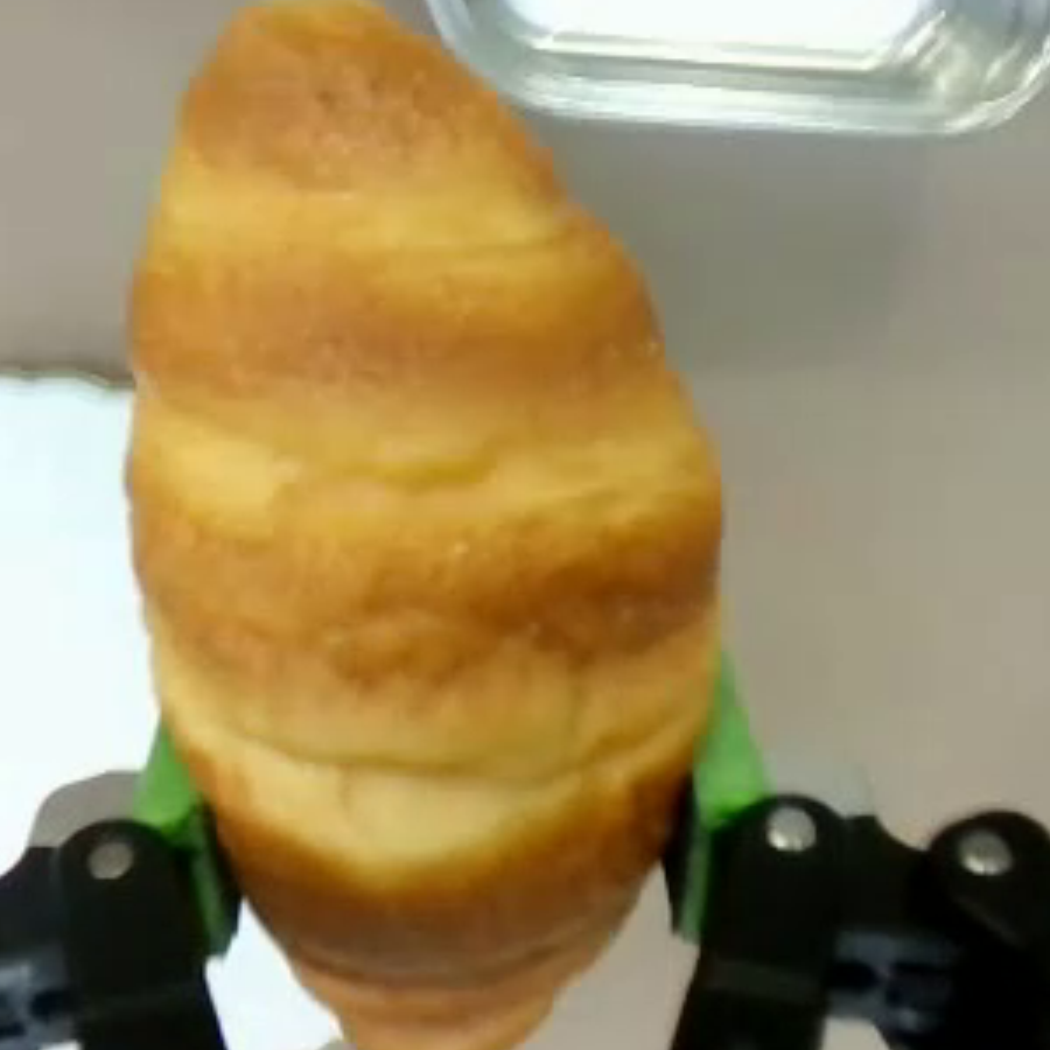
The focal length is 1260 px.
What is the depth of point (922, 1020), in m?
0.09
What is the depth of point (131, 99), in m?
0.29
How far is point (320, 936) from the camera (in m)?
0.11
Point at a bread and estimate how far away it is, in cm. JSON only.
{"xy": [425, 491], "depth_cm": 9.9}
